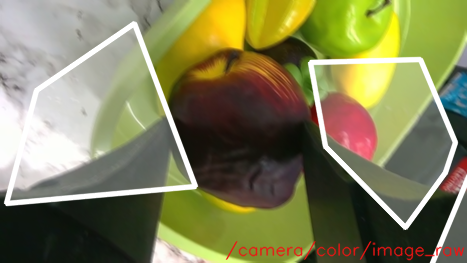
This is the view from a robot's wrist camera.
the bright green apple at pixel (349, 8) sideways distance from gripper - Right: 80 millimeters
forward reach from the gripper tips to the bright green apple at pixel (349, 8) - 109 millimeters
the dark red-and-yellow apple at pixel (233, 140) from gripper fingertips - 20 millimeters
